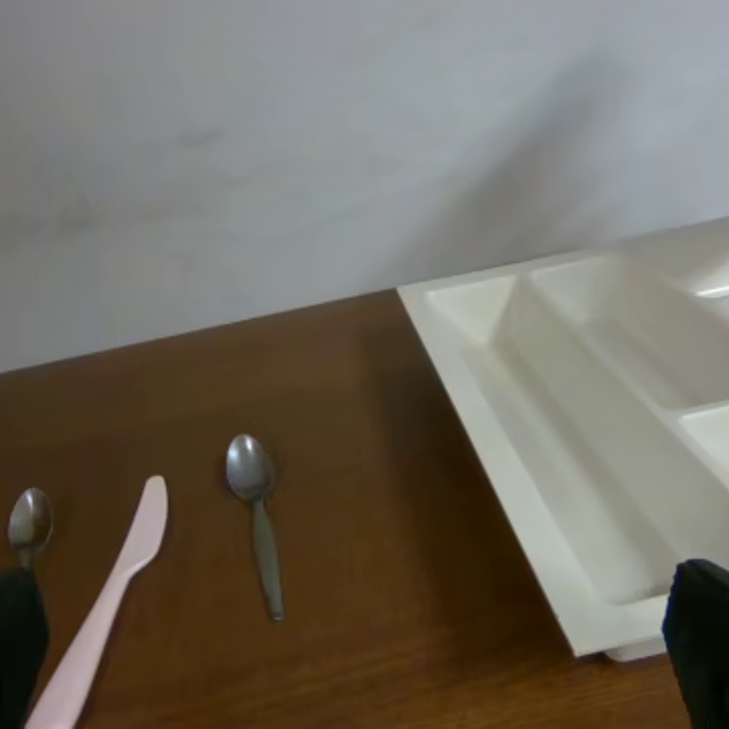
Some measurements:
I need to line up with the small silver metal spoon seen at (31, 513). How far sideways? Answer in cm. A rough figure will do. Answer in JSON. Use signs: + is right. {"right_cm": -20}
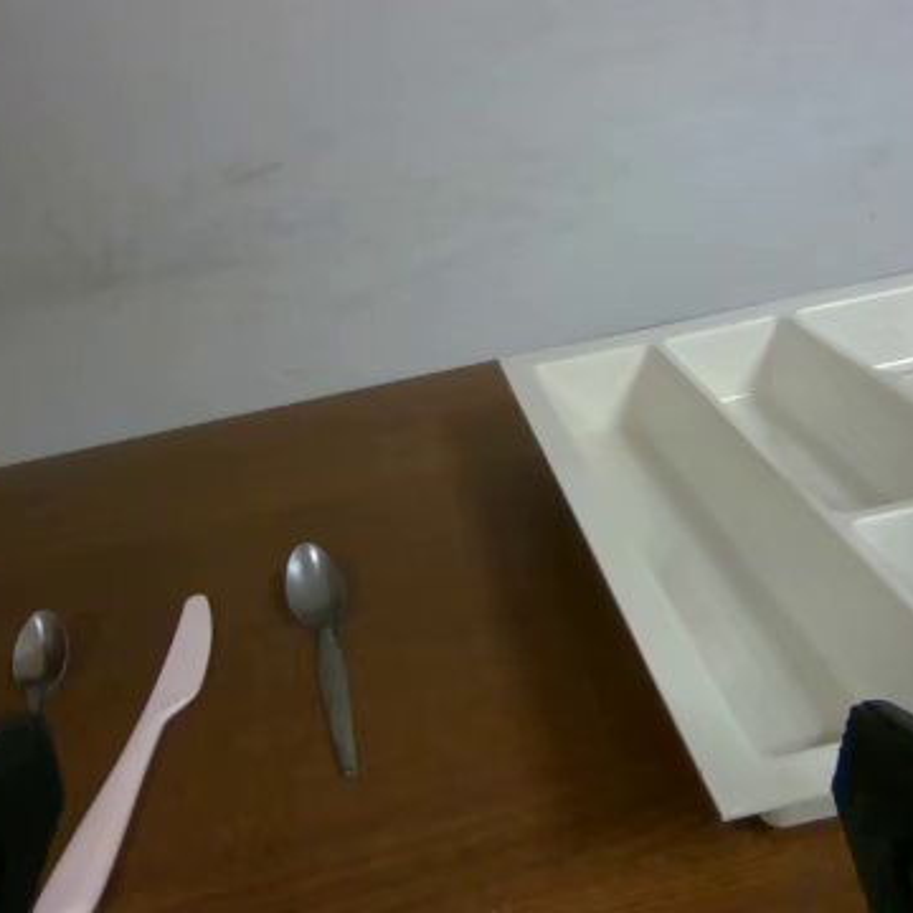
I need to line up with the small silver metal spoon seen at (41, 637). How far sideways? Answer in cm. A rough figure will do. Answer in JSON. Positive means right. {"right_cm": -20}
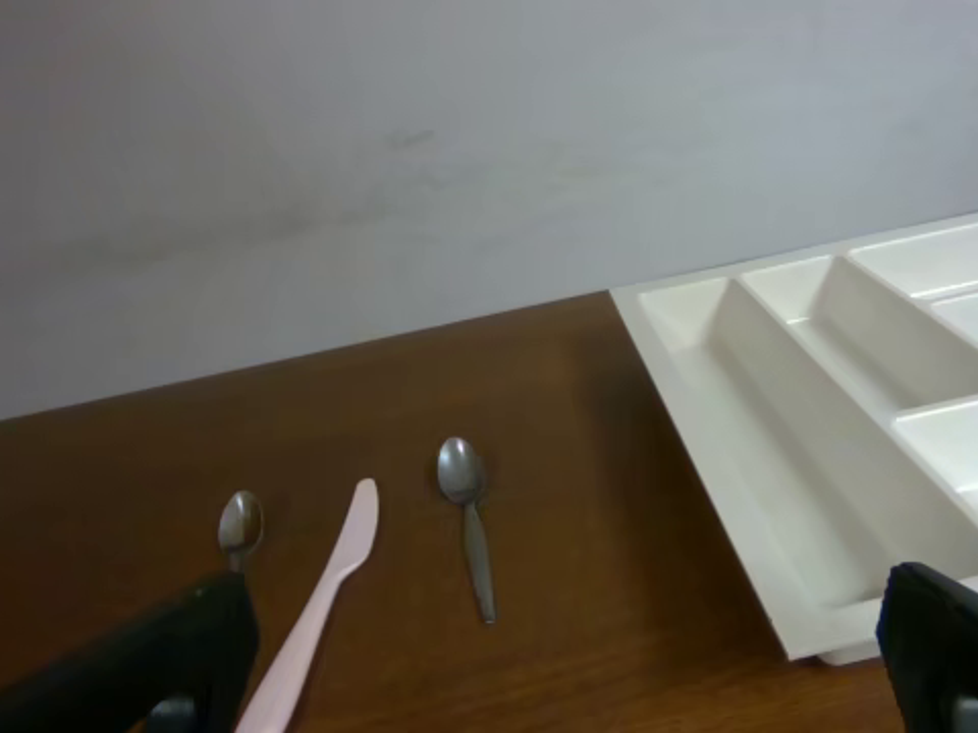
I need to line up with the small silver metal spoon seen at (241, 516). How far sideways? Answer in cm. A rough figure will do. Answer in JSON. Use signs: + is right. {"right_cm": -20}
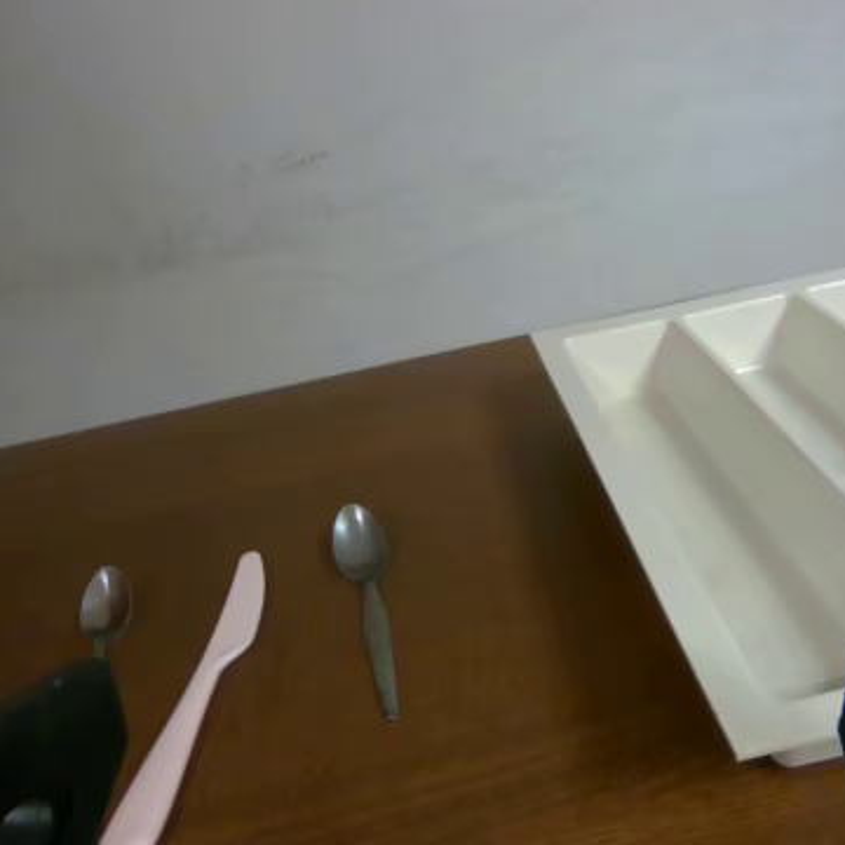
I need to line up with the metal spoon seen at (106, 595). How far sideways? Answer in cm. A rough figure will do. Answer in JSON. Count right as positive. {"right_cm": -20}
